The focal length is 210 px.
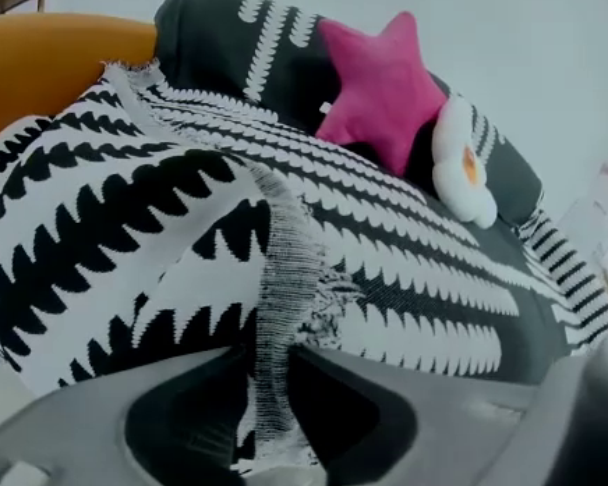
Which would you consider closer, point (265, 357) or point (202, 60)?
point (265, 357)

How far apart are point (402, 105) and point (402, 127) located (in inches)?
1.75

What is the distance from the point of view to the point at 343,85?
36.5cm

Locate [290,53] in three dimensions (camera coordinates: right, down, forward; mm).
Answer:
(-17, -436, 387)

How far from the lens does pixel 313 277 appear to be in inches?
4.77

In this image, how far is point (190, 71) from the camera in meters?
0.355

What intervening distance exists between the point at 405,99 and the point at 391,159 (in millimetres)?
128

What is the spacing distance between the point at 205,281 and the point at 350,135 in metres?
0.410

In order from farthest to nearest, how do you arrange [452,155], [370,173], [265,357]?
[452,155]
[370,173]
[265,357]

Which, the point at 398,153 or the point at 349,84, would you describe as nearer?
the point at 349,84

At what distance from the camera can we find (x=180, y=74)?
35.2 cm

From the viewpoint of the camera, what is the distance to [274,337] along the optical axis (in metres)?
0.106

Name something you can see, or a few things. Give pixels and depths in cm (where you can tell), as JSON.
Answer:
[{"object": "pink star cushion", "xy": [380, 98], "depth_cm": 35.0}, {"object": "dark sofa", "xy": [511, 190]}, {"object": "blanket", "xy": [106, 223]}, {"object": "white flower pillow", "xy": [463, 166], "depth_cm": 39.3}]

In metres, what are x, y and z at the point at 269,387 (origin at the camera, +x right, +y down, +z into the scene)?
(-0.017, 0.079, 0.099)

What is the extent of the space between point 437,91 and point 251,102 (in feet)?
1.392

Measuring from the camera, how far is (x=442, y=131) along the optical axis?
0.385m

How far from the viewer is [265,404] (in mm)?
99

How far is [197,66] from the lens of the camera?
1.160 feet
